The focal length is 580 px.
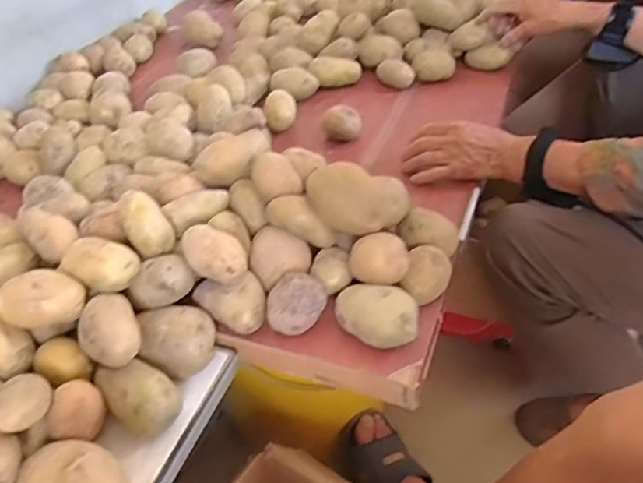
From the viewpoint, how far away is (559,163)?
2.258ft

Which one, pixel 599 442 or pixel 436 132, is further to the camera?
pixel 436 132

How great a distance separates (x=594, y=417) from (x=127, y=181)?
0.577 m

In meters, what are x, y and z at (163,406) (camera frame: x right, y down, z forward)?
(-0.136, 0.142, 0.502)

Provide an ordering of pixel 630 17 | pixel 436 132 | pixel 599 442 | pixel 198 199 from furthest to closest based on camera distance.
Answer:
1. pixel 630 17
2. pixel 436 132
3. pixel 198 199
4. pixel 599 442

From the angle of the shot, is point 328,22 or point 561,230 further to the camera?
point 328,22

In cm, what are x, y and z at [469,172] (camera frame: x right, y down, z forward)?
(19.1, -8.9, 75.7)

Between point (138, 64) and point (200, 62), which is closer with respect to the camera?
point (200, 62)

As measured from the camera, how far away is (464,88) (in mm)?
963

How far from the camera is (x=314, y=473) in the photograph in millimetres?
664

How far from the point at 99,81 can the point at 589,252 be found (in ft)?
2.558

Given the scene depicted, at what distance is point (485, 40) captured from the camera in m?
0.987

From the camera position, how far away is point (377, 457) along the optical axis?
2.716ft

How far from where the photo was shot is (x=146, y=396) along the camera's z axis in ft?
1.627

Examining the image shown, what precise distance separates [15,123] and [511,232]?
0.741 metres

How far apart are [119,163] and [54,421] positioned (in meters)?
0.401

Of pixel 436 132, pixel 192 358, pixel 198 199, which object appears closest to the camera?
pixel 192 358

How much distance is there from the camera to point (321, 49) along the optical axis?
3.277 ft

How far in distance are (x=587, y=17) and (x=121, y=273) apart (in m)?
0.769

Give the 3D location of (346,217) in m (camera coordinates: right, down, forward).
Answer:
(0.026, -0.024, 0.590)

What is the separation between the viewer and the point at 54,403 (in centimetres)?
49.3

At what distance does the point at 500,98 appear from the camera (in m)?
0.908

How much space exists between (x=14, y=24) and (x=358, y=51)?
0.601 m
